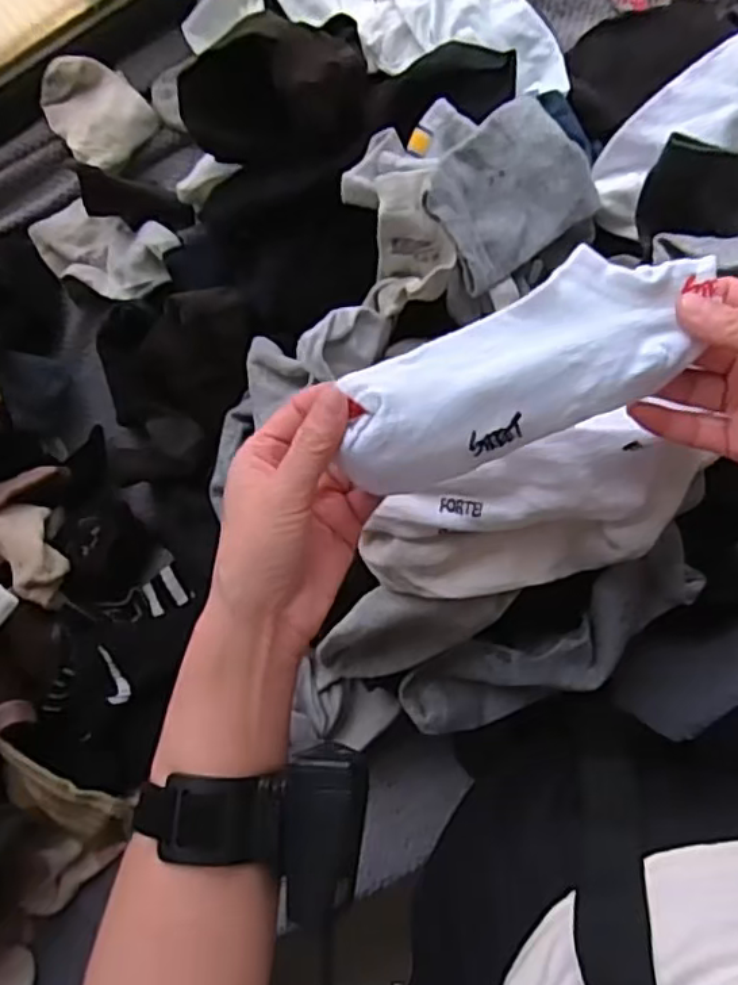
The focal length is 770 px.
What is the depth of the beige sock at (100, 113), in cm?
65.6
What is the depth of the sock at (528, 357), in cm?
35.8
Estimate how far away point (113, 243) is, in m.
0.621
